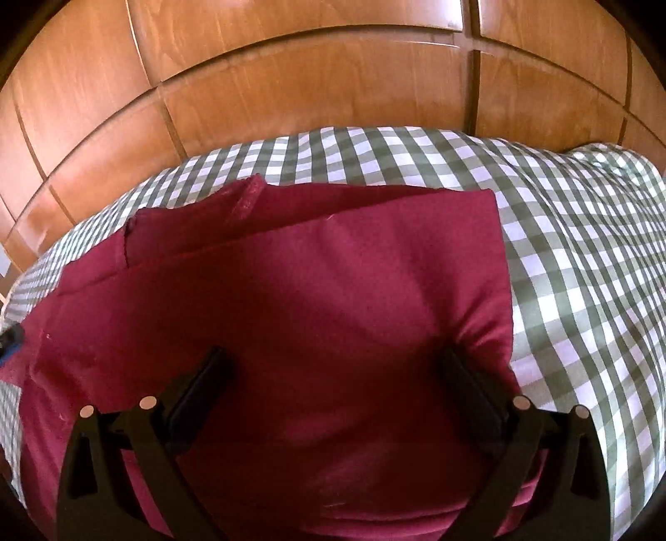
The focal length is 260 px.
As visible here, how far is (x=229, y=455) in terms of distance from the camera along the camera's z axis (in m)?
0.085

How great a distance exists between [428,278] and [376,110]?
0.838ft

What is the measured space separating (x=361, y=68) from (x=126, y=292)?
1.042 feet

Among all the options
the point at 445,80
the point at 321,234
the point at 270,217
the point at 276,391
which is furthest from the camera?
the point at 445,80

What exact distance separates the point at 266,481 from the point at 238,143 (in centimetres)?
34.8

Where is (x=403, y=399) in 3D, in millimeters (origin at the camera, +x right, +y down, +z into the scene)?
(30, 51, 95)

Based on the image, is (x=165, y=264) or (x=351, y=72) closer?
(x=165, y=264)

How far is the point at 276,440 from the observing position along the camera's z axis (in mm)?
89

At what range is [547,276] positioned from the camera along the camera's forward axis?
116 mm

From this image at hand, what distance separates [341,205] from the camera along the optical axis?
157 mm

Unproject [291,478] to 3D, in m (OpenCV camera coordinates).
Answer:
(-0.016, 0.080, 0.078)

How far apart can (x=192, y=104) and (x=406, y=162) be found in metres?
0.272

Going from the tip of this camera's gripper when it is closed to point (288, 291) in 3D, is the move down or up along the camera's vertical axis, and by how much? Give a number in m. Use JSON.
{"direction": "up", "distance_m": 0.030}

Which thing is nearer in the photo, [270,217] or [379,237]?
[379,237]

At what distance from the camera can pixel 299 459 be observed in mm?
83

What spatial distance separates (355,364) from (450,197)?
0.320ft

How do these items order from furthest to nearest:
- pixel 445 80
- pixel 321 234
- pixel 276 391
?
pixel 445 80 > pixel 321 234 > pixel 276 391

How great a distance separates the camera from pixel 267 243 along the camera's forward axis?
13.1 cm

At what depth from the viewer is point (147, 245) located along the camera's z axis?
17.6cm

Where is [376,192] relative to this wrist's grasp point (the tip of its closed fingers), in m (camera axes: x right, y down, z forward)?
(0.028, -0.093, 0.028)

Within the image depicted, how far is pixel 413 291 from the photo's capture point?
0.368 ft

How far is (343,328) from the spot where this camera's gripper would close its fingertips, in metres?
0.023

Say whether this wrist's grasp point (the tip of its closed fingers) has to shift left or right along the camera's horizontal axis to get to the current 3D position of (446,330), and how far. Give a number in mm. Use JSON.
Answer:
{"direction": "right", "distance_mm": 50}

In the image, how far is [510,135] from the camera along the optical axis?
26.1cm

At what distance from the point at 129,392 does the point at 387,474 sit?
0.140m

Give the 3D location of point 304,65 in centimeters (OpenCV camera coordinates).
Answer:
(-3.2, -24.3, 21.2)

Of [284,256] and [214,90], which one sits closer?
[284,256]
